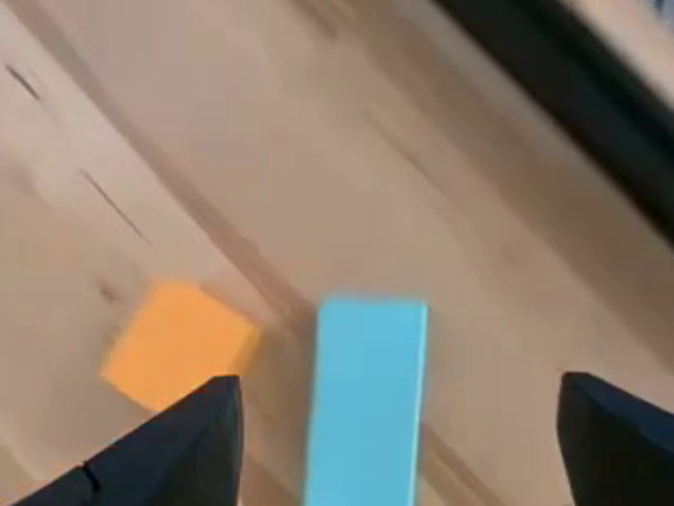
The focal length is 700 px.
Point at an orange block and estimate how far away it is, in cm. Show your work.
Location: (184, 342)
Opposite edges: (147, 408), (217, 299)
Apparent span = √((217 − 147)² + (408 − 299)²) = 130 px
Real span ≈ 3.3 cm
Depth = focal length × real span ÷ apparent span = 700 × 3.3 ÷ 130 = 17.8 cm
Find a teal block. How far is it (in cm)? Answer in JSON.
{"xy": [364, 414], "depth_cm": 18.7}
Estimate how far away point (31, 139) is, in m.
0.22
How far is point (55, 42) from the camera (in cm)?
21.9
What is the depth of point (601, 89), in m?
0.19
